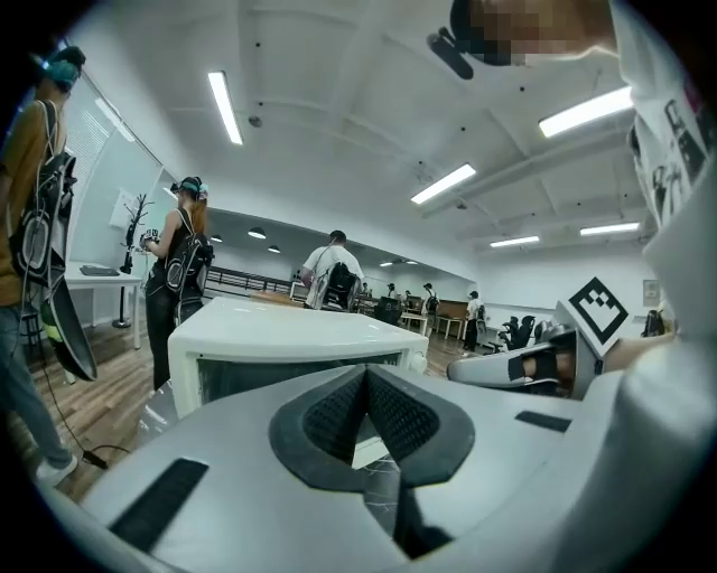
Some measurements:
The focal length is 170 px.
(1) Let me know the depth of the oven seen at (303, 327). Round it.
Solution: 26 cm or so.
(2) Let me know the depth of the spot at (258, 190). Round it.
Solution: 277 cm or so.
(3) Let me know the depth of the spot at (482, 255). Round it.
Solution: 528 cm or so.
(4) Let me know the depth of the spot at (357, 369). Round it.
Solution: 10 cm or so.
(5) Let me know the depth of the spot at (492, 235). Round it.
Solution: 416 cm or so.
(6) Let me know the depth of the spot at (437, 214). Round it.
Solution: 387 cm or so.
